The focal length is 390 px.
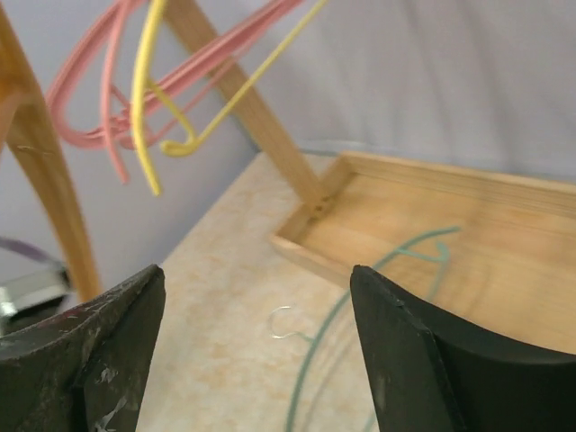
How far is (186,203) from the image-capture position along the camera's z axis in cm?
96.4

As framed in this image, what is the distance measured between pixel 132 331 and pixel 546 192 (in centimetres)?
55.1

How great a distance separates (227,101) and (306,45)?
256 millimetres

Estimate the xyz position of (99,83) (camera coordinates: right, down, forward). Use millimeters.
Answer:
(-386, -271, 776)

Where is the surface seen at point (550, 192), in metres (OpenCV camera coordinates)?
(0.333, -0.030, 0.505)

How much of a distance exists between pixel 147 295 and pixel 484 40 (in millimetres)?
560

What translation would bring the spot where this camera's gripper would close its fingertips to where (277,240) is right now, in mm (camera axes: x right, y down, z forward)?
(-8, 21, 528)

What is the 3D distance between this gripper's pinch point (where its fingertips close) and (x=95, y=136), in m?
0.375

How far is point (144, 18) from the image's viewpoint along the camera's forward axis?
31.89 inches

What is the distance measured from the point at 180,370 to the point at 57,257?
371 millimetres

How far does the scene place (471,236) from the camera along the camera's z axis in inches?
22.10

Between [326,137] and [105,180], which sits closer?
[105,180]

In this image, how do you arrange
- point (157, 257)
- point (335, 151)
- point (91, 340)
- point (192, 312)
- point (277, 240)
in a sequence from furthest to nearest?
point (157, 257) > point (335, 151) > point (192, 312) > point (277, 240) > point (91, 340)

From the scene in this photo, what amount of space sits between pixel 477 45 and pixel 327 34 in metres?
0.249

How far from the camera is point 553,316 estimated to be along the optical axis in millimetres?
445

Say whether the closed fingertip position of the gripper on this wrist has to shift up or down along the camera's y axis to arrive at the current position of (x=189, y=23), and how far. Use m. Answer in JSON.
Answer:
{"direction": "up", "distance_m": 0.264}

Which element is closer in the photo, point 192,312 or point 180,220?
point 192,312

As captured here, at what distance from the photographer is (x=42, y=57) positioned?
70.1 centimetres

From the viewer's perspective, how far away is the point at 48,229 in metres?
0.764

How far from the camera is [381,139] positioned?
2.585ft

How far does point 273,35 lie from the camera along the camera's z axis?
745 millimetres

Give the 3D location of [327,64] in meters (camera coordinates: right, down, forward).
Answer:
(0.072, -0.281, 0.725)

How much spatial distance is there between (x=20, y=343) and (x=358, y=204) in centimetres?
66.4

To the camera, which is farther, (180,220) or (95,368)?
(180,220)

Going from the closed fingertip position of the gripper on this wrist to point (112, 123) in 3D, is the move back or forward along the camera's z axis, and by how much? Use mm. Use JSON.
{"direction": "forward", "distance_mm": 291}

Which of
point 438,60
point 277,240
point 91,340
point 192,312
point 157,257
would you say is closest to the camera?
point 91,340

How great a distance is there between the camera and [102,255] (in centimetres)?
84.6
